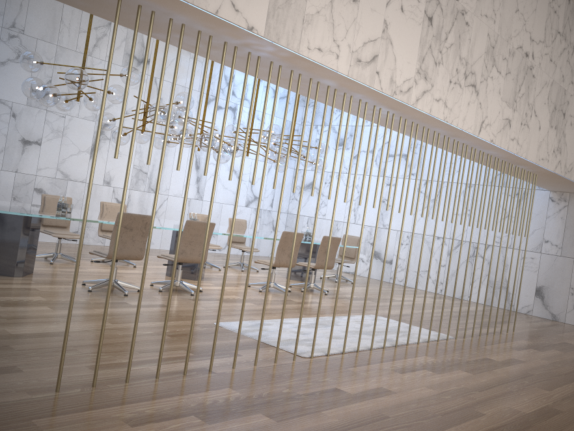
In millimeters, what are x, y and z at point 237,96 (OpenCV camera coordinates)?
(-1235, -2953, 14335)

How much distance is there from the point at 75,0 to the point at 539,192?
9.98 metres

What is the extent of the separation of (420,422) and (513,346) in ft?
13.4

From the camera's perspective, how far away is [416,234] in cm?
1327

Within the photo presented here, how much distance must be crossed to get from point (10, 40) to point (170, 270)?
5220mm

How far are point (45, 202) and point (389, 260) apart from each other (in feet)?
25.7

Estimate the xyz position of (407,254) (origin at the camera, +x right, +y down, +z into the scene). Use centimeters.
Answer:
(280, 92, 1340)

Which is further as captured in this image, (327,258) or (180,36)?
(327,258)

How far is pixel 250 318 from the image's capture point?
6.81 meters

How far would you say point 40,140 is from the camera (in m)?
11.0

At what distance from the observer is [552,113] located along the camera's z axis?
8.24 meters

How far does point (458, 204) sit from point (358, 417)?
385 cm

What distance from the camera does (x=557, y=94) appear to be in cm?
831

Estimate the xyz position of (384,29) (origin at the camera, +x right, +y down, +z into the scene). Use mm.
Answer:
(876, -1661, 5107)

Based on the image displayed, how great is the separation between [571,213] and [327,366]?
7.94 meters

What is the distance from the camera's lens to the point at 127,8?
3.93 metres

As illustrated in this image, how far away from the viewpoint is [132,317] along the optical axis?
5921mm

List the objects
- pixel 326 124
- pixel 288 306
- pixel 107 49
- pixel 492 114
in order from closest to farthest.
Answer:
pixel 492 114 → pixel 288 306 → pixel 107 49 → pixel 326 124

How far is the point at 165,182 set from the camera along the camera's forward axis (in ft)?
43.1

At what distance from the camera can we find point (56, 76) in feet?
36.4

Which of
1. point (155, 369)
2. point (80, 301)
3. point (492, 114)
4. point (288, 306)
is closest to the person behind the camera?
point (155, 369)

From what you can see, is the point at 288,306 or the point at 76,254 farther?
the point at 76,254

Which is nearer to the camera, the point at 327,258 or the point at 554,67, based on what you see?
the point at 327,258
